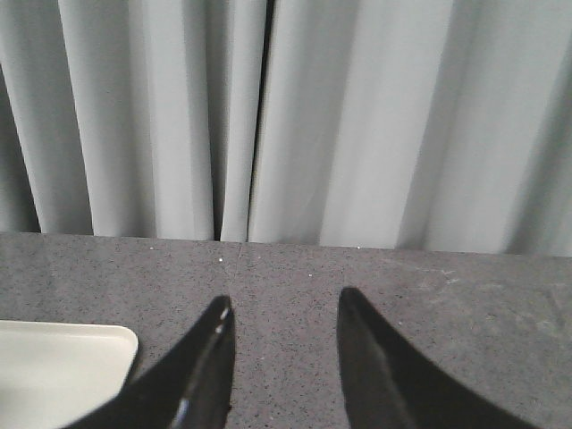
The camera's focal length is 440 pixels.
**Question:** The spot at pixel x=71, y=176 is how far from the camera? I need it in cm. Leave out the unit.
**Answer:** 68.0

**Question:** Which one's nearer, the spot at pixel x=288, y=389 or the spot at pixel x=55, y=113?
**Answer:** spot at pixel x=288, y=389

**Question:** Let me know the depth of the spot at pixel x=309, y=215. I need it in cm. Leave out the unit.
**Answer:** 70.4

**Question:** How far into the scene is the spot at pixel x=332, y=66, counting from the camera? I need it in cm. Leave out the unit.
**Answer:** 59.4

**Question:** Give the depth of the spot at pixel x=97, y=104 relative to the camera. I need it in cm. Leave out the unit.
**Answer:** 59.5

